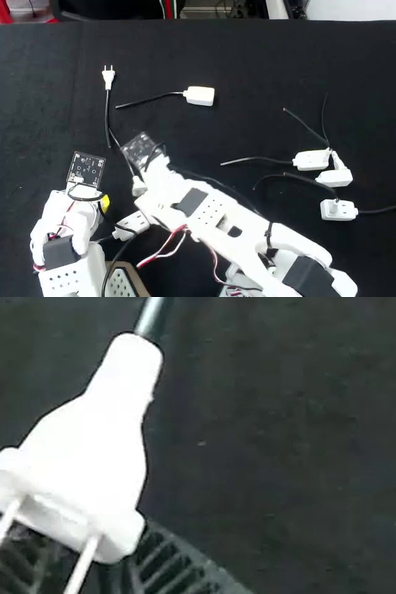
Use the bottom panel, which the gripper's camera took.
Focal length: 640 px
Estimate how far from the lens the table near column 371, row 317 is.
The table near column 371, row 317 sits about 5.9 inches away.
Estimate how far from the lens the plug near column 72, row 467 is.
The plug near column 72, row 467 sits about 4.2 inches away.
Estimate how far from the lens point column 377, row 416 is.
Point column 377, row 416 sits about 5.9 inches away.
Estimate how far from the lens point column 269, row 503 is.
Point column 269, row 503 sits about 5.9 inches away.
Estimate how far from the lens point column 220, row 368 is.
Point column 220, row 368 sits about 5.9 inches away.
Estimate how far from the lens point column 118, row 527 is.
Point column 118, row 527 sits about 4.4 inches away.
